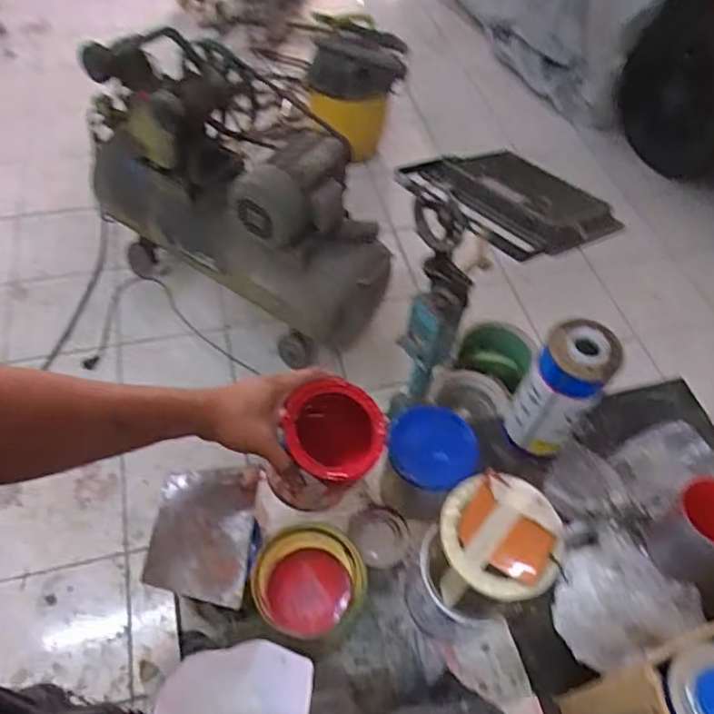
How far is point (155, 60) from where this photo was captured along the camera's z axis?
5.125 ft

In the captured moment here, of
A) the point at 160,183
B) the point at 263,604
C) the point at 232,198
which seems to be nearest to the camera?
the point at 263,604

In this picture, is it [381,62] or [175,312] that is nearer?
[175,312]

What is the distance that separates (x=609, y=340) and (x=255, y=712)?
0.517 metres

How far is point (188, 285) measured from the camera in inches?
74.00

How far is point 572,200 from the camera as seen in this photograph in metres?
0.977

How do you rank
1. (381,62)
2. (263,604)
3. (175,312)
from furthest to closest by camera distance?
(381,62), (175,312), (263,604)

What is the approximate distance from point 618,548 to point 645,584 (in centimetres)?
5.5

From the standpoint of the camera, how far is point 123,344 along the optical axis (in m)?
1.806

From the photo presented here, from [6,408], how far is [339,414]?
0.450 m

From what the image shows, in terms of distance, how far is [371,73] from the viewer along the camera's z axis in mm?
2183

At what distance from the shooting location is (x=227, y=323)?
180.8 centimetres

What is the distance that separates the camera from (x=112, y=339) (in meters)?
1.824

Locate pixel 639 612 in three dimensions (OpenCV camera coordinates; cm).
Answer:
(31.2, 28.3, 67.1)

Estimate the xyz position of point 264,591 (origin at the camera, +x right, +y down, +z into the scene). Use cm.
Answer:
(-8.3, 21.3, 54.8)

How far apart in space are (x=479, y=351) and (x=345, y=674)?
1.098m

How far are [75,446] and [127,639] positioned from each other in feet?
3.358

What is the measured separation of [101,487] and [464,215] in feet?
3.912

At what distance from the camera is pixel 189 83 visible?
152.8 cm

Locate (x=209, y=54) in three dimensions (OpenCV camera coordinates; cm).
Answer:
(-34.8, -71.5, 143.0)

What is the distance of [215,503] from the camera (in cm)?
64.1

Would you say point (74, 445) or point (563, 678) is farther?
point (563, 678)

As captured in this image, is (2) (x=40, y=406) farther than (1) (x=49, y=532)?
No
